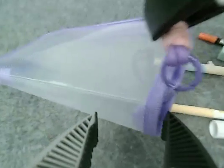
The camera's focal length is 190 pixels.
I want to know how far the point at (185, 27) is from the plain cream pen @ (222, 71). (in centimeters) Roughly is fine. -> approx 19 cm
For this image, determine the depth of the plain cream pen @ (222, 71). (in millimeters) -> 263 mm or so.
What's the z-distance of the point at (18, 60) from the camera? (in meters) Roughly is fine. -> It's 0.27 m away.
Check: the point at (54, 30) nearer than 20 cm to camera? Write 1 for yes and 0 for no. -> 0
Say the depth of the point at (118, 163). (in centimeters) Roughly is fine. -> 20 cm, roughly.
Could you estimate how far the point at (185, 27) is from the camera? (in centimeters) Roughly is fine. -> That's 11 cm.
